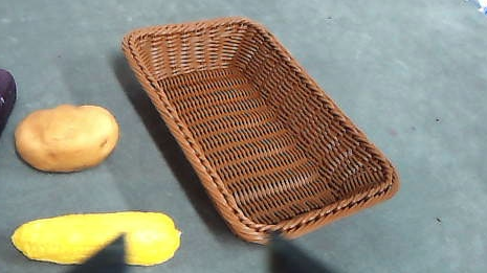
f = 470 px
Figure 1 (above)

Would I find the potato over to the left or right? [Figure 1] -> left
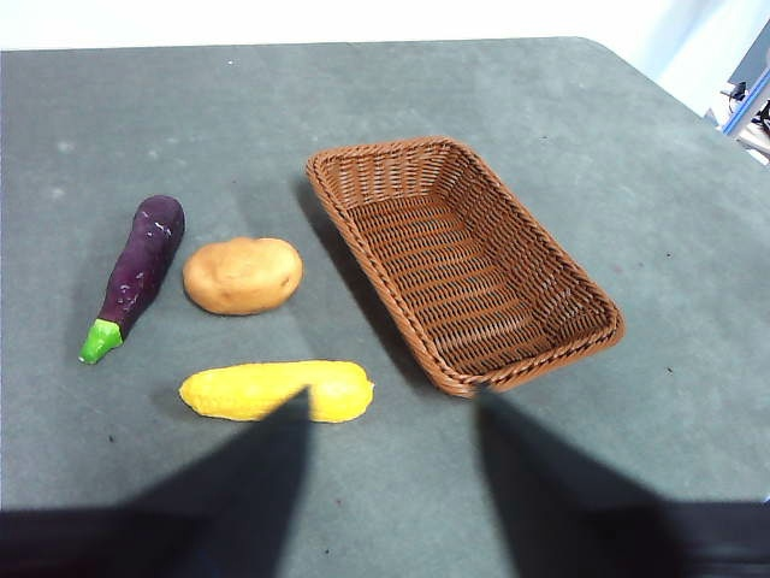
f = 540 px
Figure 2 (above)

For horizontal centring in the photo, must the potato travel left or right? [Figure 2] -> right
